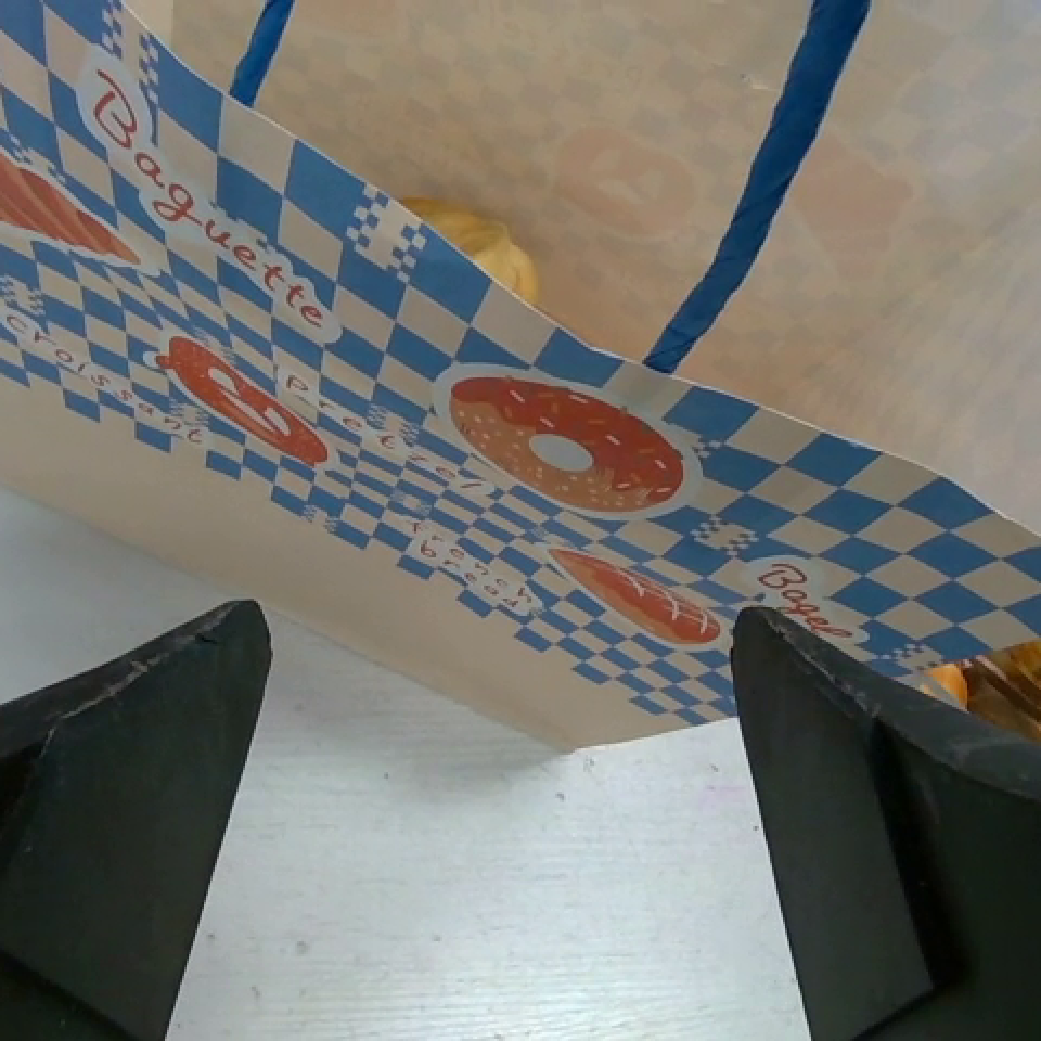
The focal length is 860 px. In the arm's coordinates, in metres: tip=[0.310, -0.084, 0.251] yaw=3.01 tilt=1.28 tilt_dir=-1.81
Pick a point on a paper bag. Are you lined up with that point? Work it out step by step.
Paper bag: pixel (211, 348)
Where the gripper would land, going straight down: (323, 763)
Error right in the image ≈ -0.057 m
Error up in the image ≈ 0.075 m
Image right, in the arm's axes = (cos(yaw), sin(yaw)) = (cos(3.01), sin(3.01)) = (-0.991, 0.131)
Image up, in the arm's axes = (-sin(yaw), cos(yaw)) = (-0.131, -0.991)
Move = error right · image right + error up · image up = -0.057 · (-0.991, 0.131) + 0.075 · (-0.131, -0.991) = (0.047, -0.082) m
New position = tip + move = (0.310, -0.084) + (0.047, -0.082) = (0.357, -0.166) m
Length of the move = √(0.047² + (-0.082)²) = 0.095 m
Lined up (within 0.02 m)? 0.095 ≥ 0.02, so no
